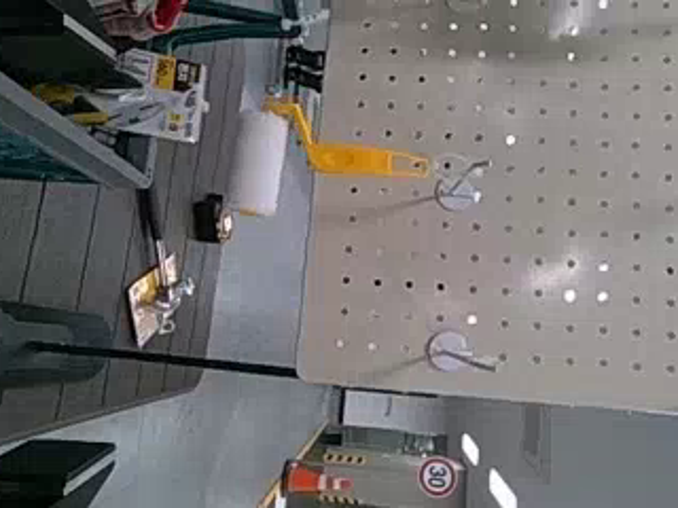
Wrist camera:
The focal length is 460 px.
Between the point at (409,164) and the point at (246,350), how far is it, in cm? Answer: 123.4
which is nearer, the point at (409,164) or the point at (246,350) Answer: point at (409,164)
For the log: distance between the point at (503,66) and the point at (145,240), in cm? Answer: 52.1
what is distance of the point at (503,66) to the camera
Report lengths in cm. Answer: 44.3
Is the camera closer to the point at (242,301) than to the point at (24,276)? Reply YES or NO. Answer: NO.
